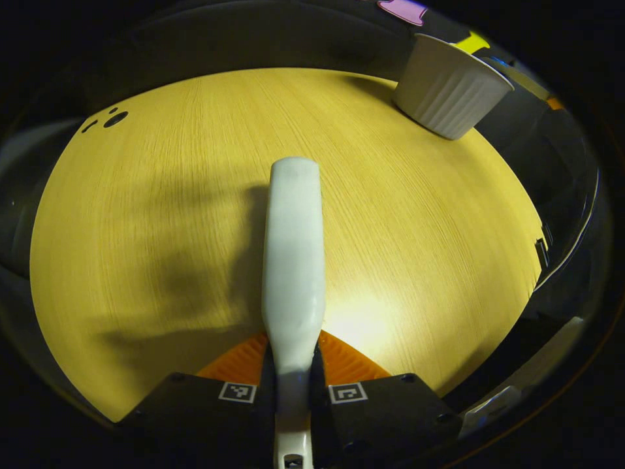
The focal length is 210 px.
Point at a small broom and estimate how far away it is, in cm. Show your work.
Position in the image: (293, 254)
Edges: (262, 313), (324, 313)
Size in pixels = 324 − 262 = 62 px
Real size ≈ 3.3 cm
Distance = focal length × real size / size in pixels = 210 × 3.3 / 62 = 11.2 cm
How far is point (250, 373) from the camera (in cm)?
8.2
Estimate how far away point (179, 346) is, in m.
0.13
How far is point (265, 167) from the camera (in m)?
0.20
